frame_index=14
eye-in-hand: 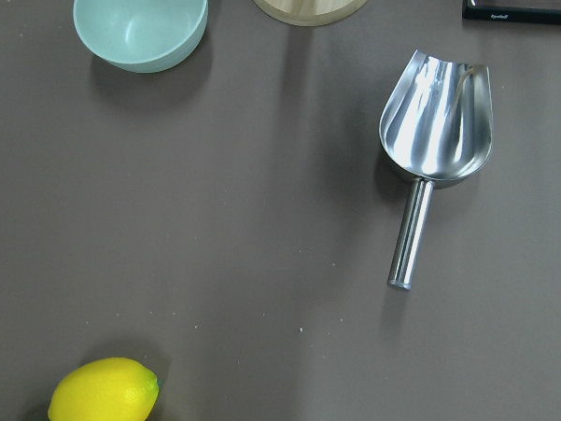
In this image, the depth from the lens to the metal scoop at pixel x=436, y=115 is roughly 40 centimetres.
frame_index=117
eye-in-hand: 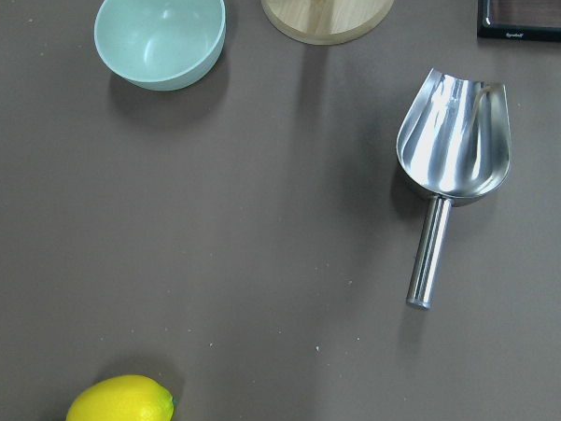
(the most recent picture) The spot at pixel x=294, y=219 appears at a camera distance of 42 centimetres.
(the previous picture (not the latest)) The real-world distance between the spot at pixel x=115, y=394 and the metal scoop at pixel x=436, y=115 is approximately 37 centimetres.
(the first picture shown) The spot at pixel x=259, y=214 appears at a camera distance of 42 centimetres.
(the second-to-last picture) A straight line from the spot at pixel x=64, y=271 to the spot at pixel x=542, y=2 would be 54 centimetres long.
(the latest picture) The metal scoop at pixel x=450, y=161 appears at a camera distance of 39 centimetres.
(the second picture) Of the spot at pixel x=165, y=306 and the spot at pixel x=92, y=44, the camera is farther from the spot at pixel x=92, y=44.
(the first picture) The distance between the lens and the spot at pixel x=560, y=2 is 42 centimetres.
